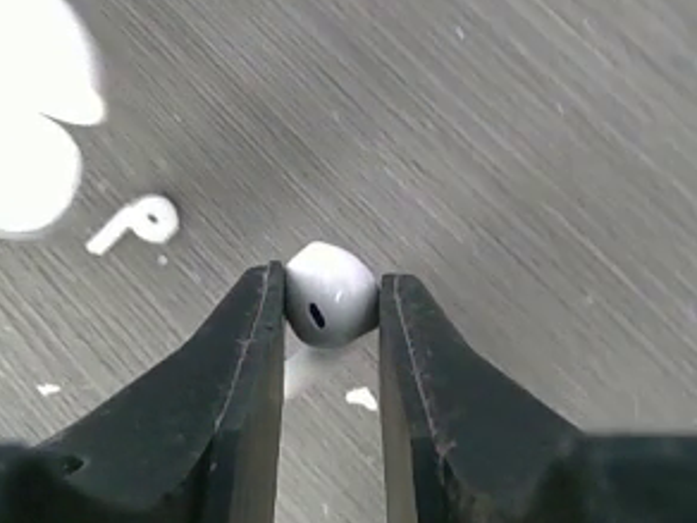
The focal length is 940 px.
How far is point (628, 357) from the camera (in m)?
0.308
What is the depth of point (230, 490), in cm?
7.1
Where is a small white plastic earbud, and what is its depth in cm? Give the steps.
Pixel: (149, 216)
Endpoints: (103, 228), (178, 216)
Size in the image = √((178 − 103)² + (228 − 216)²) = 76 px
Actual size ≈ 2.7 cm
Depth = focal length × actual size ÷ size in the image = 940 × 2.7 ÷ 76 = 33.4 cm
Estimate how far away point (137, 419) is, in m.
0.087
